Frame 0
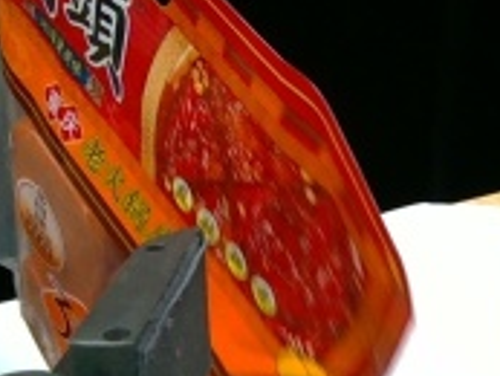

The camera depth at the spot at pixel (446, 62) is 1.397 meters.
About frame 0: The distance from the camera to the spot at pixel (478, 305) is 0.450 meters.
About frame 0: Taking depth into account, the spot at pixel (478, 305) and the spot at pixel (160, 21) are 0.375 meters apart.
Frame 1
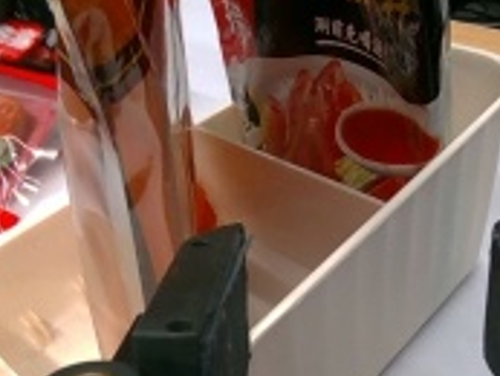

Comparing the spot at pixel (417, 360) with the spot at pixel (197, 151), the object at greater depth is the spot at pixel (197, 151).
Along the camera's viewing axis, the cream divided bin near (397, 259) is 0.191 meters out.
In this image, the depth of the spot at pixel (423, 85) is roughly 0.184 meters.
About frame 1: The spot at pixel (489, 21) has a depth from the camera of 1.922 meters.
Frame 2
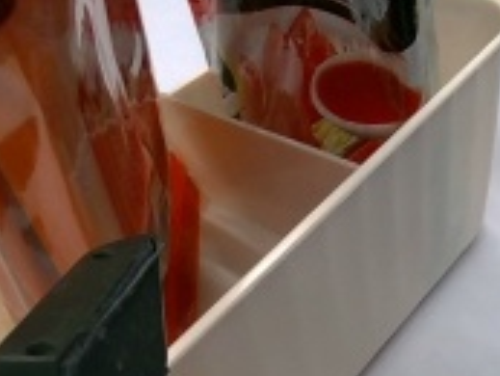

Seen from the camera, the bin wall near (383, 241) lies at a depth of 0.173 meters.
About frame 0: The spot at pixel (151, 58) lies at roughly 0.158 meters from the camera.
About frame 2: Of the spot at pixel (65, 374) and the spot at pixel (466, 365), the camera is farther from the spot at pixel (466, 365).
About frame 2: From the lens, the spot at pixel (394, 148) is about 0.157 meters away.
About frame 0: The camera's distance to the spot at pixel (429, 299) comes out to 0.460 meters.
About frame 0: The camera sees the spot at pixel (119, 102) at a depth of 0.171 meters.
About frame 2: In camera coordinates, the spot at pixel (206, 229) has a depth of 0.281 meters.
